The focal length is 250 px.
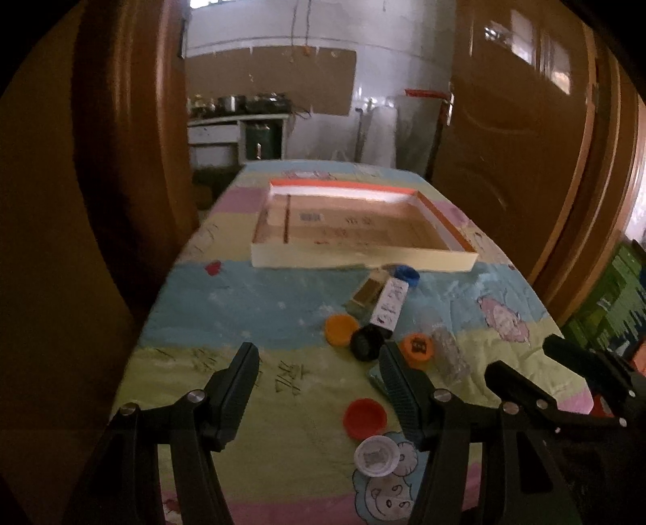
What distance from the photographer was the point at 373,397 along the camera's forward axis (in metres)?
0.176

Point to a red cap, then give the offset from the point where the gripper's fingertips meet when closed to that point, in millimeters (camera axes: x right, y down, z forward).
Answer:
(364, 418), offset (32, 62, 26)

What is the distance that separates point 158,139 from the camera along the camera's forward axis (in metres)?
0.207

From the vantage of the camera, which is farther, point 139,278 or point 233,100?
point 233,100

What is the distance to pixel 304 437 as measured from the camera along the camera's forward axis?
0.490 ft

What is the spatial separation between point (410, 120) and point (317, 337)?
1.906 metres

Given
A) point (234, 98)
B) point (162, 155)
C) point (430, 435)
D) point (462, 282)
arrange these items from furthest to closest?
point (234, 98) > point (462, 282) > point (162, 155) > point (430, 435)

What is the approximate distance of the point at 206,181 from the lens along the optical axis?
1.757 m

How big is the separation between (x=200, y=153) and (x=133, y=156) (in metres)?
1.989

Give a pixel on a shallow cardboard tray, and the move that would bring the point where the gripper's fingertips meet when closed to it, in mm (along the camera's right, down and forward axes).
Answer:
(363, 259), offset (51, -62, 155)

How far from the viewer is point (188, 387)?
0.163m

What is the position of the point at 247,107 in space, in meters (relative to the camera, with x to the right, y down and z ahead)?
(-0.503, -1.208, 1.350)

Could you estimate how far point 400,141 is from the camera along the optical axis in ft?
5.391

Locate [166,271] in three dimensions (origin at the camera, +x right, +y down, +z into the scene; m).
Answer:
(-0.196, -0.013, 0.273)

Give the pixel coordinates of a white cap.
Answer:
(376, 454)

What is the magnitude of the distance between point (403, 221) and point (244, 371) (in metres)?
0.380

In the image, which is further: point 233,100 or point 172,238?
point 233,100

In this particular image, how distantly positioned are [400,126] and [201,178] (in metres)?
1.711

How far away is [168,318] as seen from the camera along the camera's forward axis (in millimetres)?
211

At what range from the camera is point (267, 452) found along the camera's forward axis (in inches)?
5.41
